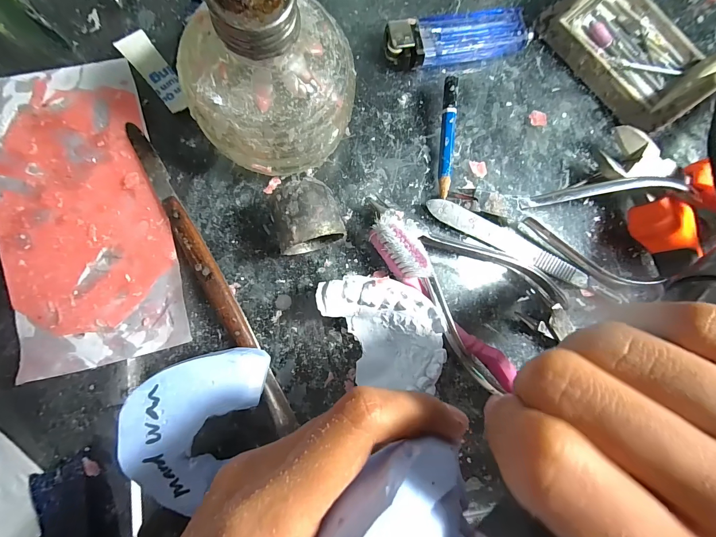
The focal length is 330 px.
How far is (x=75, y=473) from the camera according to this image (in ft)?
0.49

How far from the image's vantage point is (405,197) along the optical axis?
0.18 m

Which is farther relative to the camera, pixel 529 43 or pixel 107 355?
pixel 529 43

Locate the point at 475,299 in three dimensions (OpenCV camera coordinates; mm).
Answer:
(66, 17, 183)

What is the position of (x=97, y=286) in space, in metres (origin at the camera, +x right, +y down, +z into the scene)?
(-0.125, 0.009, 0.155)

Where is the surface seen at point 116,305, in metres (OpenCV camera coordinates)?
(-0.116, 0.018, 0.156)

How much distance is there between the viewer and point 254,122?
0.13 m

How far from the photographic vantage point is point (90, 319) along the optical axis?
0.502 feet

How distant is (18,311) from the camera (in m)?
0.15

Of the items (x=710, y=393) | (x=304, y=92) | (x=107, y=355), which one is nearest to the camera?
(x=710, y=393)

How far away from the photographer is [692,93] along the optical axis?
0.563 ft

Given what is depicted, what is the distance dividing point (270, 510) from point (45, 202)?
172 millimetres

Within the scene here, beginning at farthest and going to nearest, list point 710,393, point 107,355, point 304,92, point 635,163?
point 635,163, point 107,355, point 304,92, point 710,393

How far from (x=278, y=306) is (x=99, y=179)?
10.7cm

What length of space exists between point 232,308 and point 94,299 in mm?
65

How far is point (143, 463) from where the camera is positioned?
0.13m

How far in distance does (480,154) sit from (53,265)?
23.0 centimetres

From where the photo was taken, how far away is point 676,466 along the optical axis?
0.07 metres

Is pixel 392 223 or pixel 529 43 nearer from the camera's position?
pixel 392 223

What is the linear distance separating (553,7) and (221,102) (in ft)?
0.65

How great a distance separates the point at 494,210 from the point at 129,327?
19.5cm

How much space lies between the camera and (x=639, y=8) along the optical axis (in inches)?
7.88

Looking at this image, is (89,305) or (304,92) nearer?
(304,92)
